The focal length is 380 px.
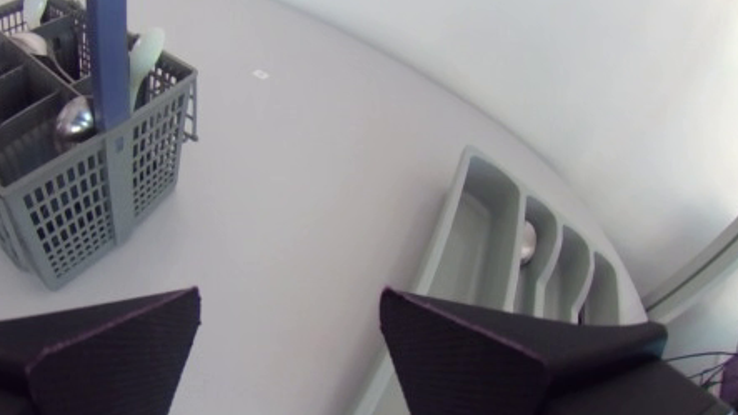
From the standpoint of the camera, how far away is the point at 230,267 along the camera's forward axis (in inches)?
10.77

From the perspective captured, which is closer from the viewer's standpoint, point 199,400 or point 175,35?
point 199,400

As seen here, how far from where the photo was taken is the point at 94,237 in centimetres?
20.2

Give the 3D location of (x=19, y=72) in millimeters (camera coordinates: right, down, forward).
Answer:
(-231, -94, 162)

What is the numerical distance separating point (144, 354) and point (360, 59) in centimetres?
60.2

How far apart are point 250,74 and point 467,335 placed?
454 mm

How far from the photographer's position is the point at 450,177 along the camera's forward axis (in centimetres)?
48.4

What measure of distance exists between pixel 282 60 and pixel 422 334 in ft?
1.60

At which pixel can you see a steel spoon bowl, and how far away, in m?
(75, 117), 0.149 m

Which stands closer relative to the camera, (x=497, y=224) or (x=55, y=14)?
(x=55, y=14)

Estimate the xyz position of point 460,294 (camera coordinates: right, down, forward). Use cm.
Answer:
(9.2, 8.4, 36.1)

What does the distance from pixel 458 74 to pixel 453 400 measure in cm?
66.9

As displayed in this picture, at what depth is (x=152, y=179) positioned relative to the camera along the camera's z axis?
0.24 m

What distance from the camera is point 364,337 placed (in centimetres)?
28.9

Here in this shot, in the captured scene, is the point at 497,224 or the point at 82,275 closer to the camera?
the point at 82,275

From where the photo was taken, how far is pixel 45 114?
0.16 metres

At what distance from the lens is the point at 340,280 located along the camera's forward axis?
313 mm

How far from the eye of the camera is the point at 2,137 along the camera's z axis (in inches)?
5.33
